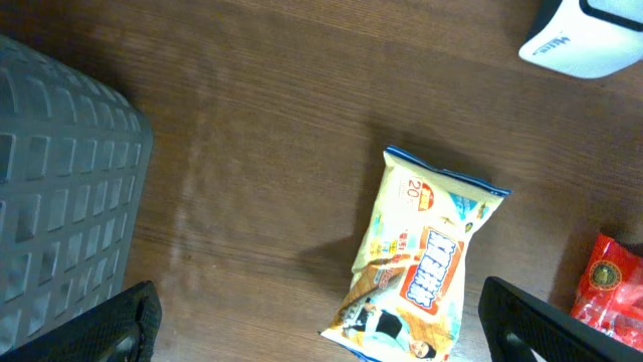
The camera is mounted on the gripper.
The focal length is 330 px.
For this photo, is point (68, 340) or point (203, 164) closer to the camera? point (68, 340)
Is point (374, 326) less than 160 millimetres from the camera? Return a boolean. false
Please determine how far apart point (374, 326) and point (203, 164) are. 241 millimetres
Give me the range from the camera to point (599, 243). 342 millimetres
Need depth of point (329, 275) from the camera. 361 millimetres
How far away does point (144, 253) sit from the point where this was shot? 362 millimetres
